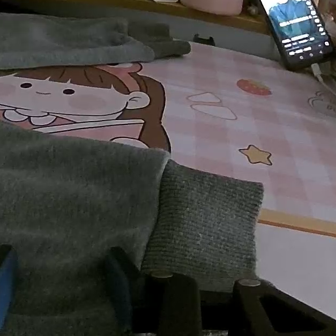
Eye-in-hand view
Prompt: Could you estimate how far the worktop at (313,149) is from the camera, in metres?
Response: 0.314 m or so.

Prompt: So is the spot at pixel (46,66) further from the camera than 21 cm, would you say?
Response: yes

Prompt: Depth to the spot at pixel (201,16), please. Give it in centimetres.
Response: Approximately 50.1 cm.

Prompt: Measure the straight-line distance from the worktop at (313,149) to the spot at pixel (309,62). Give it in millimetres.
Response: About 208 mm apart.

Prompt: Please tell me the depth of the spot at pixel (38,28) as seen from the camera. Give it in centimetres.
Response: Its depth is about 41.1 cm.

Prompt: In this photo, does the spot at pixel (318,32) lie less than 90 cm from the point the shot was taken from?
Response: yes

